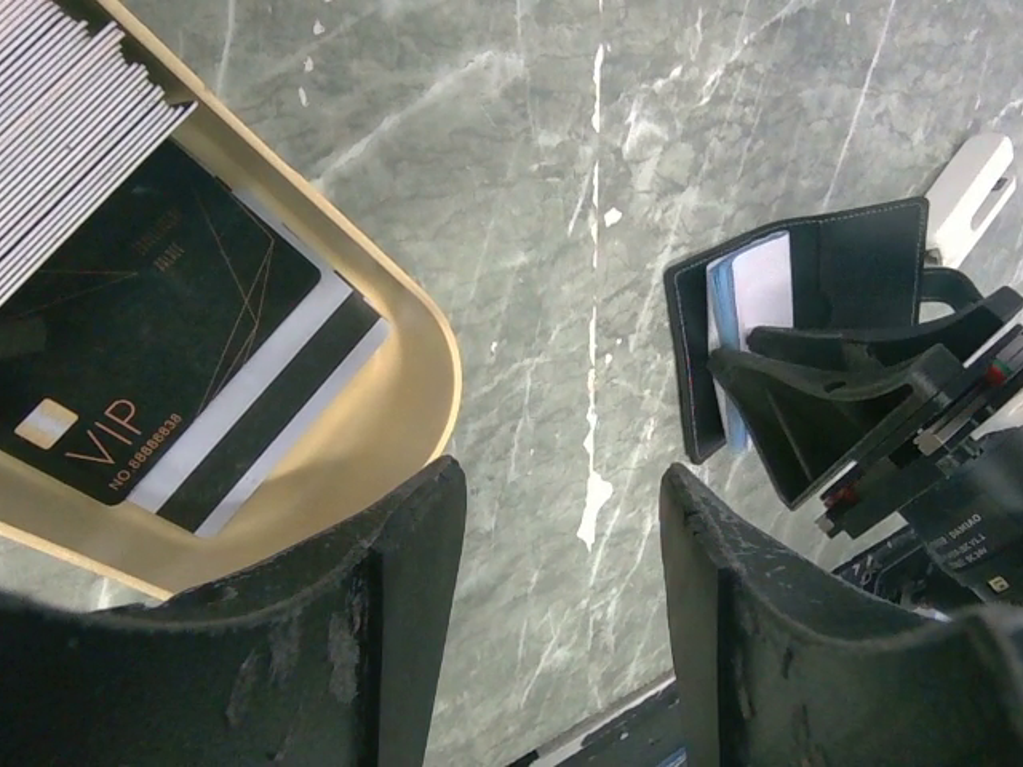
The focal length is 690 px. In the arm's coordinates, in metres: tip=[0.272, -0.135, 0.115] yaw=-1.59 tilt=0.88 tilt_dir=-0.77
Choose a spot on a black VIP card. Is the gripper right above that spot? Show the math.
Black VIP card: at (80, 382)
Where the gripper would land: (373, 370)
Gap right in the image ≈ -0.077 m
Gap up in the image ≈ 0.010 m
Image right, in the arm's axes = (cos(yaw), sin(yaw)) = (cos(-1.59), sin(-1.59)) = (-0.019, -1.000)
Image up, in the arm's axes = (-sin(yaw), cos(yaw)) = (1.000, -0.019)
Move = gap right × image right + gap up × image up = -0.077 × (-0.019, -1.000) + 0.010 × (1.000, -0.019) = (0.011, 0.077) m
Target = tip + move = (0.272, -0.135) + (0.011, 0.077) = (0.283, -0.058) m
Distance to move = √(0.011² + 0.077²) = 0.078 m
Lined up (within 0.02 m)? 0.078 ≥ 0.02, so no
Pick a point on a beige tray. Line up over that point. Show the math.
Beige tray: at (381, 430)
Where the gripper would land: (373, 370)
Gap right in the image ≈ -0.002 m
Gap up in the image ≈ -0.018 m
Image right, in the arm's axes = (cos(yaw), sin(yaw)) = (cos(-1.59), sin(-1.59)) = (-0.019, -1.000)
Image up, in the arm's axes = (-sin(yaw), cos(yaw)) = (1.000, -0.019)
Move = gap right × image right + gap up × image up = -0.002 × (-0.019, -1.000) + (-0.018) × (1.000, -0.019) = (-0.018, 0.002) m
Target = tip + move = (0.272, -0.135) + (-0.018, 0.002) = (0.254, -0.133) m
Distance to move = √((-0.018)² + 0.002²) = 0.018 m
Lined up to begin with (within 0.02 m)? 0.018 < 0.02, so yes
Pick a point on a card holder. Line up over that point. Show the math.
Card holder: at (857, 248)
Where the gripper would land: (373, 370)
Gap right in the image ≈ 0.281 m
Gap up in the image ≈ 0.026 m
Image right, in the arm's axes = (cos(yaw), sin(yaw)) = (cos(-1.59), sin(-1.59)) = (-0.019, -1.000)
Image up, in the arm's axes = (-sin(yaw), cos(yaw)) = (1.000, -0.019)
Move = gap right × image right + gap up × image up = 0.281 × (-0.019, -1.000) + 0.026 × (1.000, -0.019) = (0.021, -0.281) m
Target = tip + move = (0.272, -0.135) + (0.021, -0.281) = (0.293, -0.416) m
Distance to move = √(0.021² + (-0.281)²) = 0.282 m
Lined up to begin with (within 0.02 m)? 0.282 ≥ 0.02, so no
